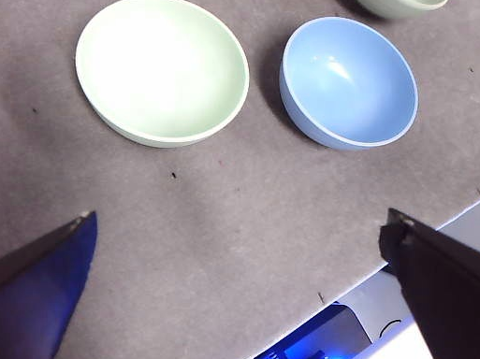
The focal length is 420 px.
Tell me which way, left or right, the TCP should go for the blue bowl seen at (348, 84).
right
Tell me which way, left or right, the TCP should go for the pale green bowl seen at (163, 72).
left
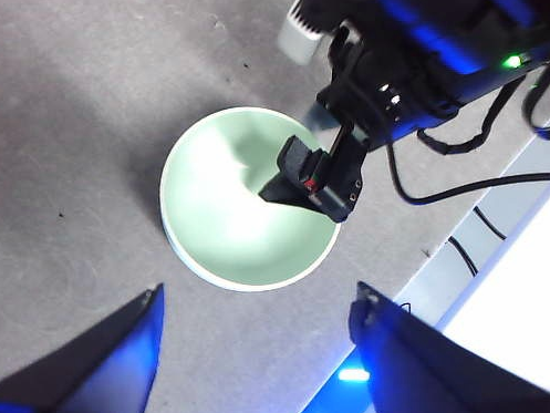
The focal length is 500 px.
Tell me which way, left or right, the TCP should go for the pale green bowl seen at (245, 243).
left
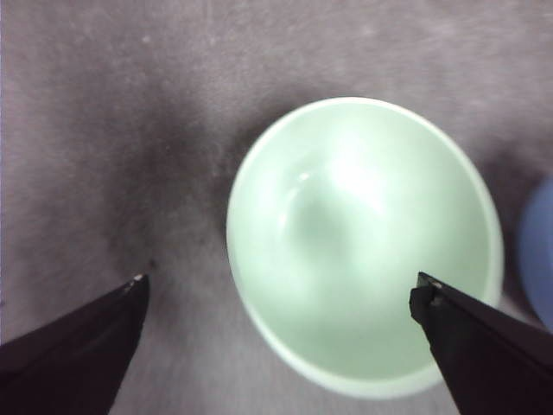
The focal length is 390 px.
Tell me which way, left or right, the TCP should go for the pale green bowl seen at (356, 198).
right
